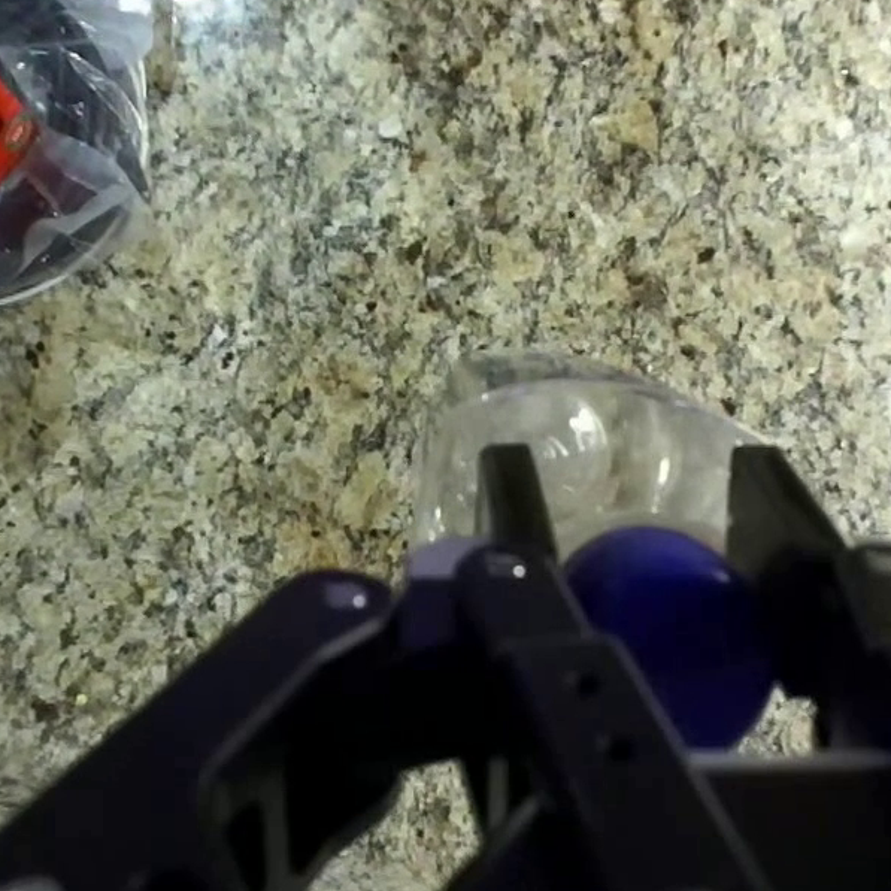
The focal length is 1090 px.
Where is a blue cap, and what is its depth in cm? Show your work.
Location: (658, 593)
Opposite edges: (611, 530), (758, 717)
Apparent size = sqrt((758 - 611)^2 + (717 - 530)^2) = 238 px
Real size ≈ 3.1 cm
Depth = focal length * real size / apparent size = 1090 * 3.1 / 238 = 14.2 cm
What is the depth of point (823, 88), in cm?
46.1
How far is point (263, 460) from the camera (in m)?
0.431
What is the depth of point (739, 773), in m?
0.096
